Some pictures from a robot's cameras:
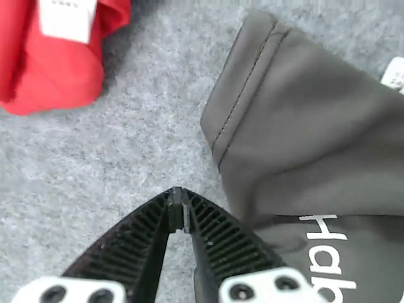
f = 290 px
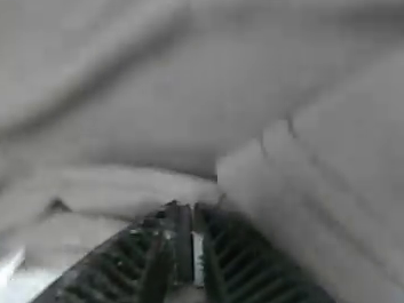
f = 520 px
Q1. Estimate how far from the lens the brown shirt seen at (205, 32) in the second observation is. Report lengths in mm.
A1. around 127 mm

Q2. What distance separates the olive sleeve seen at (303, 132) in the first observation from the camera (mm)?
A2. around 136 mm

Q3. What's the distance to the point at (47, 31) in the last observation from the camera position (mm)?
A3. around 136 mm

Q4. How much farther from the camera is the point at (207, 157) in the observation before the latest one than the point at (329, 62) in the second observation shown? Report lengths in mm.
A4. 26 mm

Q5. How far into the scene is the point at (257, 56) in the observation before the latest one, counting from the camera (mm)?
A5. around 129 mm

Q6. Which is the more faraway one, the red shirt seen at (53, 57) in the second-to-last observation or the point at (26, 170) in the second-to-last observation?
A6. the point at (26, 170) in the second-to-last observation

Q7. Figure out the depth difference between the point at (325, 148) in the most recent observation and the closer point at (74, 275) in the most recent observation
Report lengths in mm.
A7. around 27 mm

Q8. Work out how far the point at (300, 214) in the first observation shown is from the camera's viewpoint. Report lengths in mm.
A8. around 150 mm

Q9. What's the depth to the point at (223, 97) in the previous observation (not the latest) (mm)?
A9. around 132 mm

